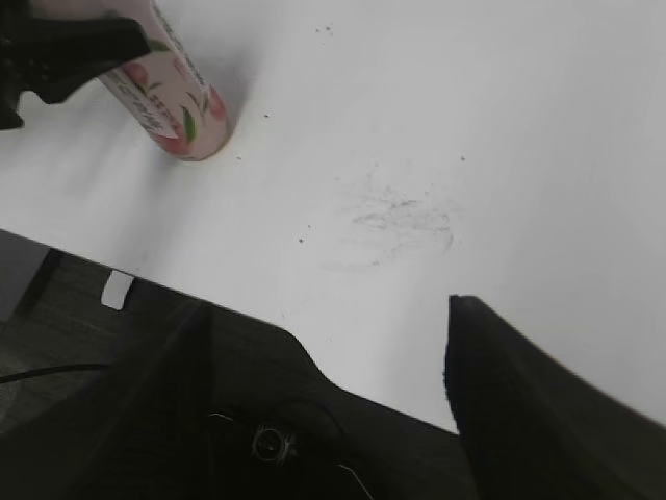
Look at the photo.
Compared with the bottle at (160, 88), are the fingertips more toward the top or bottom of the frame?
Bottom.
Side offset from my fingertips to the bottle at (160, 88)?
Left by 11.1 centimeters.
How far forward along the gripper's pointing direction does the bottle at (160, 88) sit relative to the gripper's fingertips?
Roughly 26.2 centimeters.
